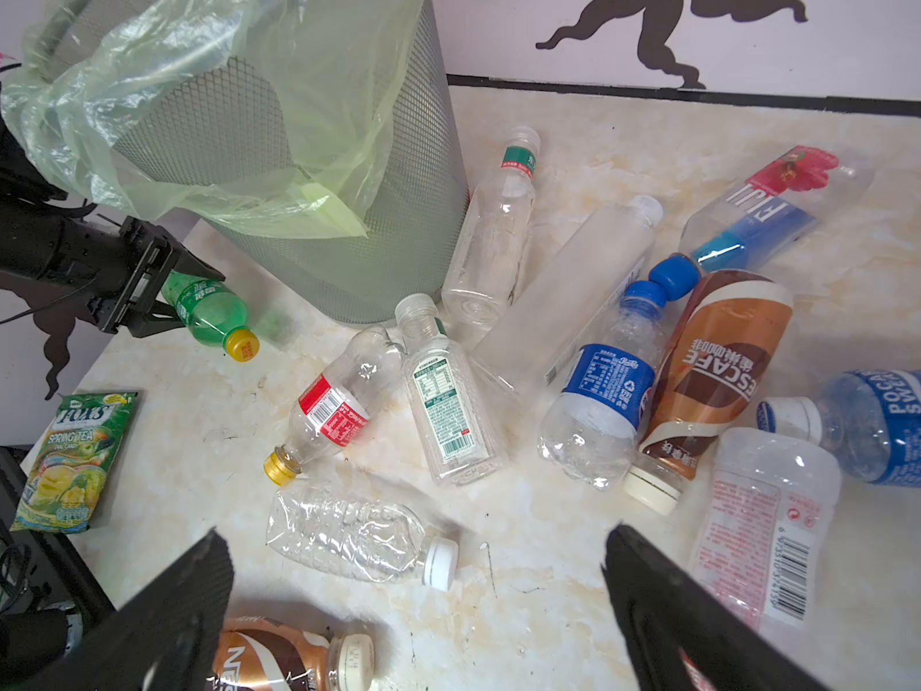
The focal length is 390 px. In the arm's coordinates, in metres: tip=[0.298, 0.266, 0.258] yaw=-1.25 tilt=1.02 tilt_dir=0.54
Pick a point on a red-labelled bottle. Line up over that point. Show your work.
Red-labelled bottle: at (335, 412)
Where the gripper would land: (519, 558)
Offset right in the picture ≈ -0.136 m
Offset up in the picture ≈ 0.105 m
Picture right, in the arm's axes = (cos(yaw), sin(yaw)) = (cos(-1.25), sin(-1.25)) = (0.315, -0.949)
Picture up, in the arm's axes = (-sin(yaw), cos(yaw)) = (0.949, 0.315)
Move = offset right * picture right + offset up * picture up = -0.136 * (0.315, -0.949) + 0.105 * (0.949, 0.315) = (0.057, 0.162) m
New position = tip + move = (0.298, 0.266) + (0.057, 0.162) = (0.355, 0.428) m
Distance to move = sqrt(0.057^2 + 0.162^2) = 0.172 m
Lined up to begin with (within 0.02 m)? 0.172 >= 0.02, so no
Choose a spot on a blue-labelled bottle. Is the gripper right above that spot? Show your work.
Blue-labelled bottle: at (606, 395)
Where the gripper would land: (519, 558)
Offset right in the picture ≈ 0.079 m
Offset up in the picture ≈ 0.091 m
Picture right, in the arm's axes = (cos(yaw), sin(yaw)) = (cos(-1.25), sin(-1.25)) = (0.315, -0.949)
Picture up, in the arm's axes = (-sin(yaw), cos(yaw)) = (0.949, 0.315)
Move = offset right * picture right + offset up * picture up = 0.079 * (0.315, -0.949) + 0.091 * (0.949, 0.315) = (0.111, -0.046) m
New position = tip + move = (0.298, 0.266) + (0.111, -0.046) = (0.409, 0.220) m
Distance to move = sqrt(0.111^2 + (-0.046)^2) = 0.120 m
Lined up (within 0.02 m)? 0.120 >= 0.02, so no
